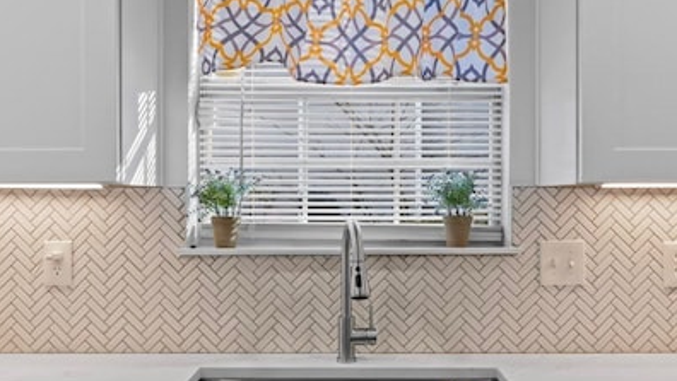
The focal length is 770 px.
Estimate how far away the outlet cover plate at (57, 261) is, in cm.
211.3
